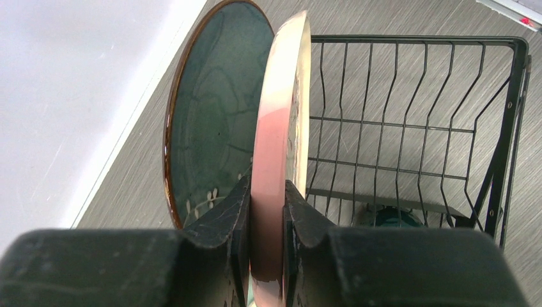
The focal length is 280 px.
What's the distance from my viewpoint to the spot at x=112, y=18? Use a full sentence.

The estimated depth of the spot at x=112, y=18 from the camera is 37.6cm.

How far does the spot at x=51, y=43 lie from the point of view of this shot? Tell me briefly.

The camera is separated from the spot at x=51, y=43 by 33.7cm.

How far into the scene is the spot at x=110, y=116, counting from the camera? Use a full sentence.

The distance from the camera to the spot at x=110, y=116 is 47.6cm.

Camera-to-spot at x=394, y=114 range? Use a full sentence.

As far as I can tell, the spot at x=394, y=114 is 37.4cm from the camera.

Between the spot at x=395, y=59 and the spot at x=518, y=83, what's closest to the camera? Use a full sentence.

Between the spot at x=395, y=59 and the spot at x=518, y=83, the one more in the foreground is the spot at x=518, y=83.

